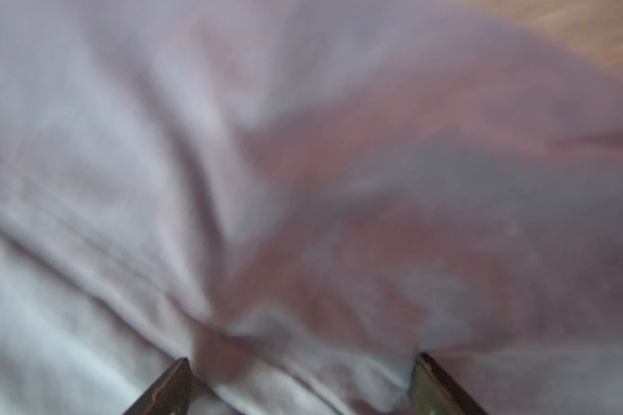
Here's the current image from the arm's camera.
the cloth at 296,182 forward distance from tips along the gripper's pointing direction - 2.4 cm
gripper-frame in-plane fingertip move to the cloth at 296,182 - right 0.1 cm, up 5.7 cm
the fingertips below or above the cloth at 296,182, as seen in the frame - below
